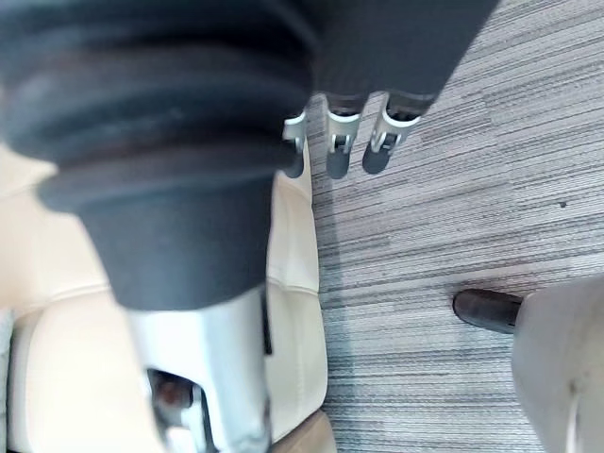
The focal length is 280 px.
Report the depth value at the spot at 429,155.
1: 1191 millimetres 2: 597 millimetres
2
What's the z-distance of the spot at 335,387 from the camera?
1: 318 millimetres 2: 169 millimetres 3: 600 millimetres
3
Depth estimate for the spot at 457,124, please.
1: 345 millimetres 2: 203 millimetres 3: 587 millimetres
3
